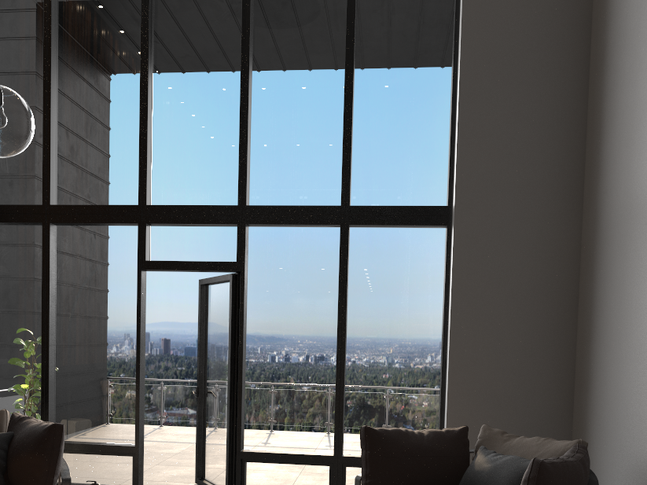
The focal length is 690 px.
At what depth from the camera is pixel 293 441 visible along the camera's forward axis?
563cm

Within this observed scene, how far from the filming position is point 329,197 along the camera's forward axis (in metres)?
5.89

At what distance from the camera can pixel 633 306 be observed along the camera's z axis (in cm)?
415

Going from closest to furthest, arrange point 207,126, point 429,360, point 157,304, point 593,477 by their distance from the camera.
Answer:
point 593,477
point 429,360
point 207,126
point 157,304

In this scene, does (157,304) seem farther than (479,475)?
Yes

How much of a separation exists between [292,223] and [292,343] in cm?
99

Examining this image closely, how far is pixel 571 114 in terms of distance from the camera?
554 cm

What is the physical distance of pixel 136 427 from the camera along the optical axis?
5.66 m

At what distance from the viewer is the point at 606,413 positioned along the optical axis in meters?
4.44

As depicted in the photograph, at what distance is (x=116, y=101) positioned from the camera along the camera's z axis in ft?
20.3

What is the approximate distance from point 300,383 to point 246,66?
8.67ft

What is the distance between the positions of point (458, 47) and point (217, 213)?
231 centimetres

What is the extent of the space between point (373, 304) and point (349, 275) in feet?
1.04

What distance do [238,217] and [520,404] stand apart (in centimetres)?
273

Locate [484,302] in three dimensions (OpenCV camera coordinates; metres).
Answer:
(1.25, 0.46, 5.39)

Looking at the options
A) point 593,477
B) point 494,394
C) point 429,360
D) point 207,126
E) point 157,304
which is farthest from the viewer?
point 157,304

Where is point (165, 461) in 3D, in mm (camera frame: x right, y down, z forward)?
(-1776, 2433, 7386)

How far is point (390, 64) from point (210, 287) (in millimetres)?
2459

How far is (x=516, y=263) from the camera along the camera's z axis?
5.41 metres

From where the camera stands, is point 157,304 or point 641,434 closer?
point 641,434

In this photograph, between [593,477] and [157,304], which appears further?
[157,304]

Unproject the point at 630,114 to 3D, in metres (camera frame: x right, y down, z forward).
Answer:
(1.89, -0.77, 4.54)

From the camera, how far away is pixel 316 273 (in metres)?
5.81
